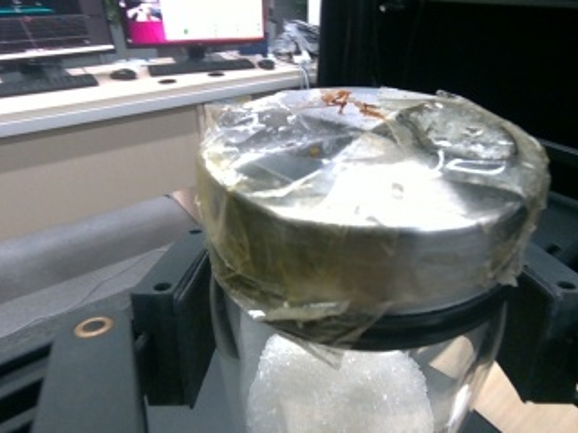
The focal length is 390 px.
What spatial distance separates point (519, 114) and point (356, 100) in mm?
1182

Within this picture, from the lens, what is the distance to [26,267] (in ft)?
5.849

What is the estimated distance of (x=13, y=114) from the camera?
1.255 meters

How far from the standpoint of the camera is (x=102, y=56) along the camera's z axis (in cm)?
177.3

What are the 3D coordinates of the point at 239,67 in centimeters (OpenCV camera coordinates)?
(-21.9, -66.5, 176.6)

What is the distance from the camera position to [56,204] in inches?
55.71

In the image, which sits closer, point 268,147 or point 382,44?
point 268,147

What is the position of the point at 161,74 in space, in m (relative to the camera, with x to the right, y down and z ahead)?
(-0.527, -0.589, 1.663)

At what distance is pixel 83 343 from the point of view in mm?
68

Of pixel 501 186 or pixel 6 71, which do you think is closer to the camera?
pixel 501 186

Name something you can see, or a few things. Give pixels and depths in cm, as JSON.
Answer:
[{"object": "taped metal lid", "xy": [365, 201], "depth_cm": 5.7}]

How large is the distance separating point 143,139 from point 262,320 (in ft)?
5.083

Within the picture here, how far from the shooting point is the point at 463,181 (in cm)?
6.2

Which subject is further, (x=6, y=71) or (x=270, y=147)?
(x=6, y=71)

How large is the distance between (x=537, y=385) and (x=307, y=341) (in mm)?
53

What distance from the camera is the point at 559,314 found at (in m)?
0.072

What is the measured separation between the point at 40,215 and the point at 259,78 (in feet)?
3.166

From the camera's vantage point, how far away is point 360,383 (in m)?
0.067
